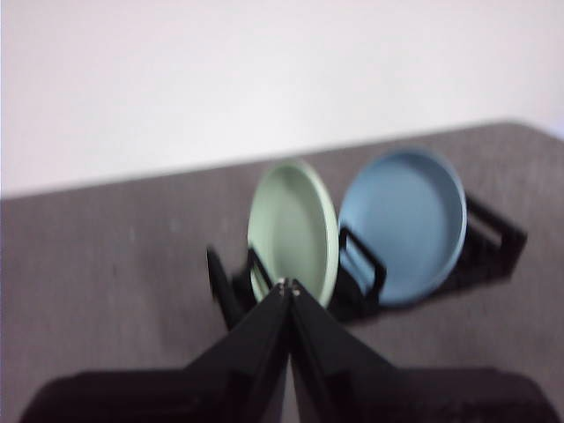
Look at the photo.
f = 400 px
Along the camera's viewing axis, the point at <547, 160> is 0.828 metres out.
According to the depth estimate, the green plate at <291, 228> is 0.473 metres from the camera.
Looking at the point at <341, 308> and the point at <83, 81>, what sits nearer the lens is the point at <341, 308>.
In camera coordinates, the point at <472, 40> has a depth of 0.921 metres.
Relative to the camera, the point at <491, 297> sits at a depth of 0.517 metres.
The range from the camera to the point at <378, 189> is 0.553 metres.
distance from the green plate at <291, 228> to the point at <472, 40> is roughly 0.739 metres
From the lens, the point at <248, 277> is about 0.501 metres away.
